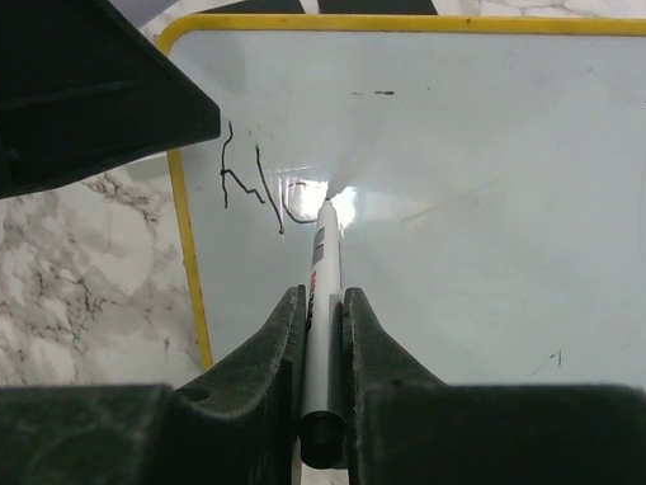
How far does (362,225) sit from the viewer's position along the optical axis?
22.7cm

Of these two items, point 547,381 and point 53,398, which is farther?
point 547,381

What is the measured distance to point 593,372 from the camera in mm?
243

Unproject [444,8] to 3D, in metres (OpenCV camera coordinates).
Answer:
(0.116, -0.224, 0.464)

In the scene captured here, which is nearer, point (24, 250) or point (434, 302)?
point (434, 302)

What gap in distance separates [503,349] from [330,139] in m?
0.135

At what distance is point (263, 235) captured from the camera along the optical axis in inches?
9.30

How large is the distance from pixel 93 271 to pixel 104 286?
0.66 inches

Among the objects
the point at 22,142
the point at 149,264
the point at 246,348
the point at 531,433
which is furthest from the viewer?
the point at 149,264

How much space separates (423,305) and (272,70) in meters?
0.128

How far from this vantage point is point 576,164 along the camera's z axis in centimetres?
20.0

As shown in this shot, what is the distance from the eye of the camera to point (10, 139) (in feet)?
0.442

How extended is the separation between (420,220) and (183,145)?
10.6cm

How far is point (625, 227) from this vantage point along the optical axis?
0.684 ft

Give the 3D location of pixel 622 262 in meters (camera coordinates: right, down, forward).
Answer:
(0.135, 0.009, 0.215)

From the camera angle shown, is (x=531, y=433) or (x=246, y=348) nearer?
(x=531, y=433)

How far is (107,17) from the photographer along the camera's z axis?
141mm

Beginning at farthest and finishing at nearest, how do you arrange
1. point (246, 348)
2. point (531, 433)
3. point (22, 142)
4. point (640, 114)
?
point (640, 114) > point (22, 142) > point (246, 348) > point (531, 433)

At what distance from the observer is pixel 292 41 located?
195 millimetres

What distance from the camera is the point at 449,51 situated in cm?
18.8

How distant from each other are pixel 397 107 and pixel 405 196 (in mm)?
39

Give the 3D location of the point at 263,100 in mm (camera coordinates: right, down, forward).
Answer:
(-25, -59, 208)
